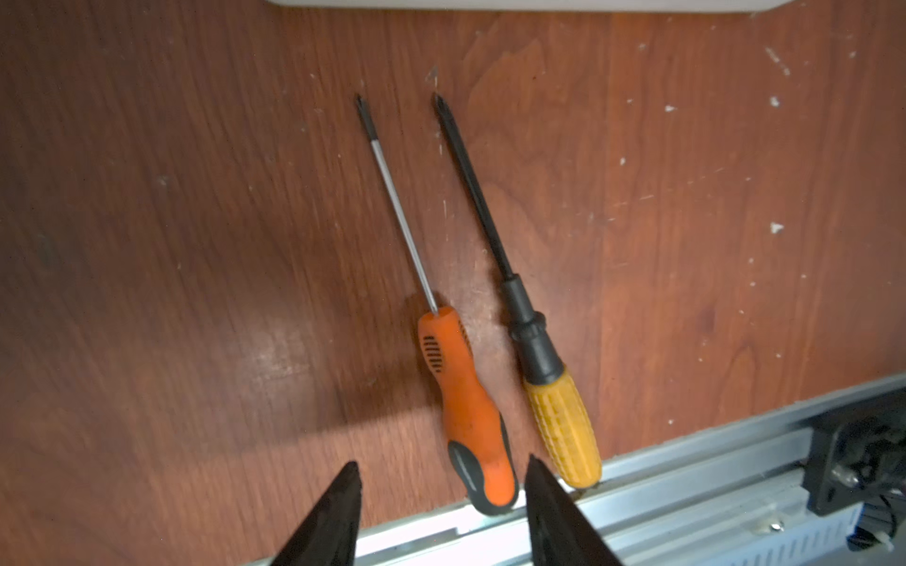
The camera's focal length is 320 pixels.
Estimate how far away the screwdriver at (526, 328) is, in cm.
12.4
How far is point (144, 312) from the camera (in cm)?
10.7
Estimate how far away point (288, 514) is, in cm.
13.6
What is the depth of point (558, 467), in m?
0.144
